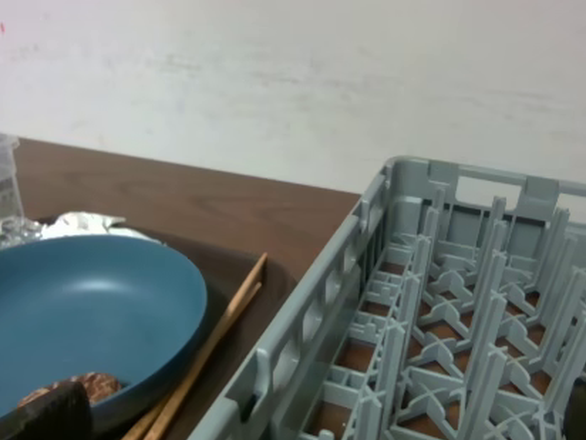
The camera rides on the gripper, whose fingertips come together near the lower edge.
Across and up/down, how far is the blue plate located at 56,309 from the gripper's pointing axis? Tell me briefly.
You'd move 222 mm left and 124 mm down.
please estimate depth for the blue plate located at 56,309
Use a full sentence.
As far as I can tell, the blue plate located at 56,309 is 367 mm from the camera.
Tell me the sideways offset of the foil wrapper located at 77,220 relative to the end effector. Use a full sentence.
The lateral move that lines the hand up with the foil wrapper located at 77,220 is 250 mm left.
